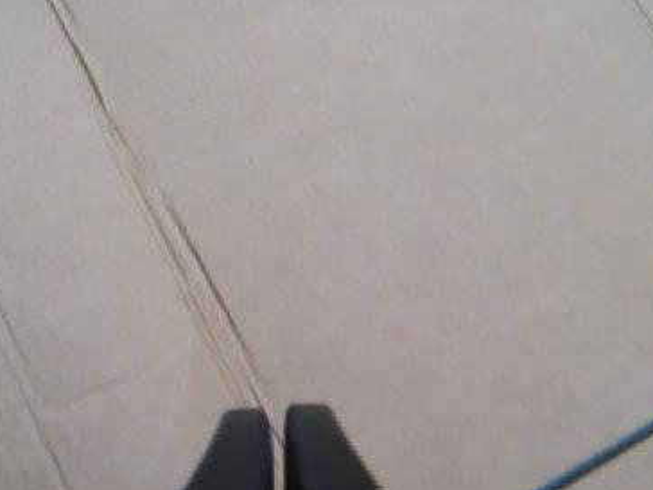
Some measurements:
Pixel (x=217, y=325) is less than 61 cm from camera, true? Answer in JSON. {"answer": true}
What is the depth value of pixel (x=517, y=487)? I need it in centimeters. Answer in JSON. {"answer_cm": 26.9}
I'm trying to tell which is farther from the camera, pixel (x=470, y=119) or pixel (x=29, y=442). Answer in JSON. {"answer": "pixel (x=470, y=119)"}
What's the distance to pixel (x=510, y=15) from the camera position? I need it in centimeters. Answer in JSON. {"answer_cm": 30.2}
For this image, determine the depth of pixel (x=103, y=374). I need it in centimeters. Answer in JSON. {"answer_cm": 25.6}
Give an estimate of the distance between pixel (x=510, y=15) and pixel (x=29, y=442). I need it in centimeters. Answer in JSON. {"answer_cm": 20.5}
Check: pixel (x=115, y=166) nearer than 10 cm to camera? Answer in JSON. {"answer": false}
